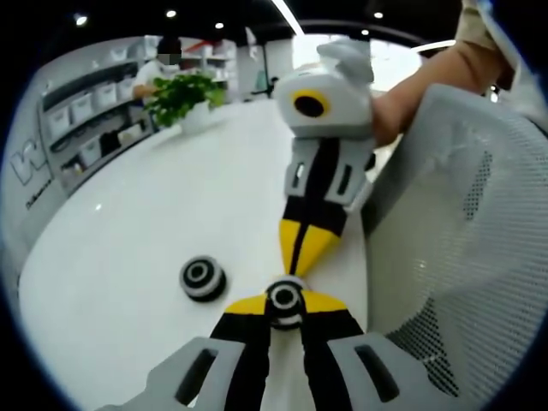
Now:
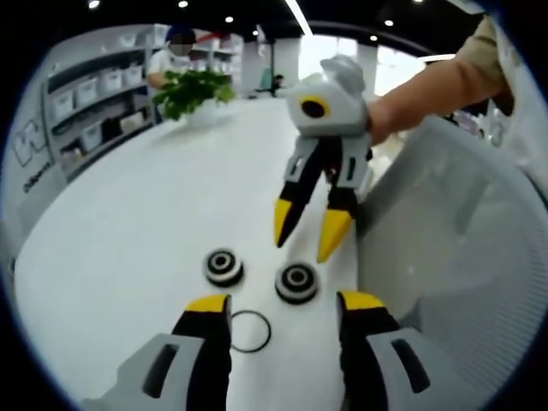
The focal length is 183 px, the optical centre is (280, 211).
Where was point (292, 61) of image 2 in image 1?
[286, 62]
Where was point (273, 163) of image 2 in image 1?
[265, 162]
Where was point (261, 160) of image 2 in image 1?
[253, 160]
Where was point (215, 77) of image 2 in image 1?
[204, 79]
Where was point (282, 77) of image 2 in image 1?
[277, 79]
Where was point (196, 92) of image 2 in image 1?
[186, 96]
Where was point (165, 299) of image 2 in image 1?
[149, 313]
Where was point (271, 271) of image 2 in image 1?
[259, 282]
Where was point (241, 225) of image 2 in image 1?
[227, 231]
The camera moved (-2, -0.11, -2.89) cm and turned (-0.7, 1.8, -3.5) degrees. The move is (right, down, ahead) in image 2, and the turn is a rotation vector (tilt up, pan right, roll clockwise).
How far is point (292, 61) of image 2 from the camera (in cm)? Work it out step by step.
Match in image 1: (286, 62)
Lens distortion: too large to triangulate
Depth by eye ≈ 345.7 cm
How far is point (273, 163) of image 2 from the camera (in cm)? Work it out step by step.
Match in image 1: (265, 162)
Lens distortion: small
Without the rotation = (265, 162) rotated by (0.7, -1.8, 3.5) degrees = (262, 158)
Disparity in x = 262 - 273 = -11 px
Pixels from centre = 262 - 280 = -18 px
Depth = (focal length * move right - pixels from centre * move ahead) / disparity = (183 * (-2) - (-18) * (-2.89)) / (-11) = (-366 - 52.02) / (-11) = -418.02 / (-11) = 38.0 cm
